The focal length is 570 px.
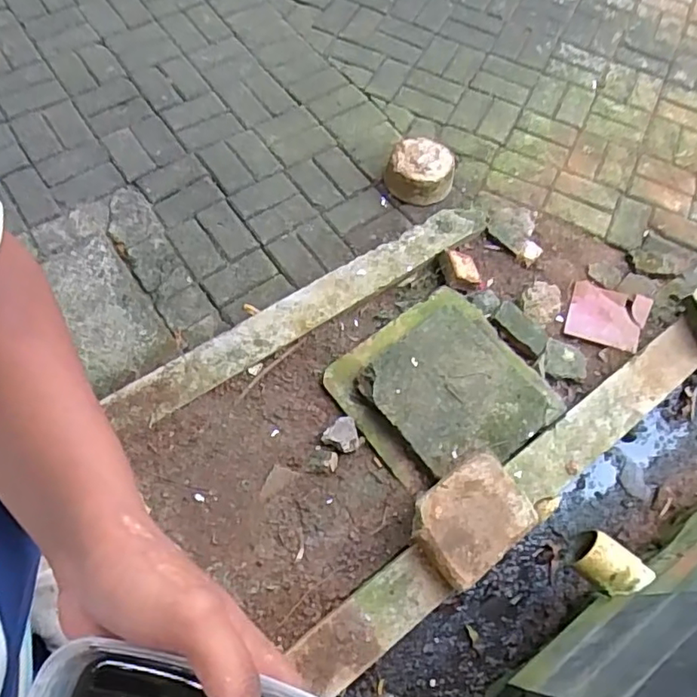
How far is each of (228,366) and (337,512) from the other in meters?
0.456

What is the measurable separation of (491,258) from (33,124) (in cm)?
145.0

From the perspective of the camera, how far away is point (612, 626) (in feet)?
3.750

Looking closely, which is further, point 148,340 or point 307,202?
point 307,202

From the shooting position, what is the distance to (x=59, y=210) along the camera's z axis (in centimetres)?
165.1

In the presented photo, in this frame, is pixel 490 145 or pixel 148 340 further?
pixel 490 145

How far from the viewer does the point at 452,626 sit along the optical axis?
1563mm

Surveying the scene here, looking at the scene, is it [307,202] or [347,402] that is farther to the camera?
[307,202]

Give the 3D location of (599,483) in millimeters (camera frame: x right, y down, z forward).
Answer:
(771, 414, 1756)

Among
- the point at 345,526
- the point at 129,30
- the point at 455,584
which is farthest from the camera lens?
the point at 129,30

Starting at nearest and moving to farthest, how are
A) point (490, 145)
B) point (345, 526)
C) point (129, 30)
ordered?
point (345, 526), point (129, 30), point (490, 145)

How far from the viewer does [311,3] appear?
2.152 meters

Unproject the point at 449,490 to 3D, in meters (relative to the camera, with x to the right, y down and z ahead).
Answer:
(0.227, 0.318, 1.277)

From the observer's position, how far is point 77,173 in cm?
174.5

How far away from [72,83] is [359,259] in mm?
1048

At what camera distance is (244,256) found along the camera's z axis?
1.693 metres

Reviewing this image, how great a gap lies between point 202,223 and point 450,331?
80.8cm

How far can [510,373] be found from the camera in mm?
1503

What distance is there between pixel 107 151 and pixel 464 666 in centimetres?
179.9

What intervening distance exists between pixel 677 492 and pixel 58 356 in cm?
188.7

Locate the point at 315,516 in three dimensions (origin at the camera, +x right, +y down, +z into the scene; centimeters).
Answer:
(-7.8, 39.8, 135.4)

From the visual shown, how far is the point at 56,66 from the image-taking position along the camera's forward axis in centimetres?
175.5

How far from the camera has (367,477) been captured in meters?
1.408
